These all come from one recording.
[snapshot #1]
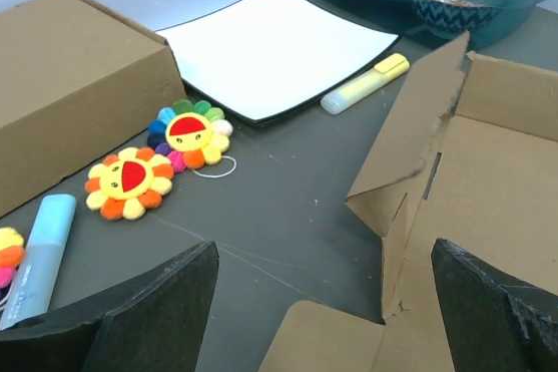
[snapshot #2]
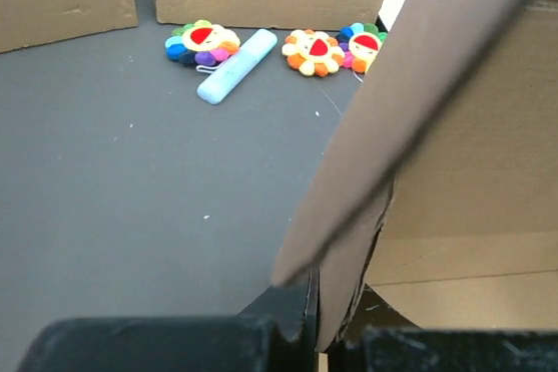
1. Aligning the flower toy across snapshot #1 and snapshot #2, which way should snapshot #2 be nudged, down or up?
down
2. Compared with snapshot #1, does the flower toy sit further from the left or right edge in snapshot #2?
left
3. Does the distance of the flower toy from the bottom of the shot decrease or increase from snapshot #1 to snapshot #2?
increase
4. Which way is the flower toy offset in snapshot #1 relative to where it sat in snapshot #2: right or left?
left
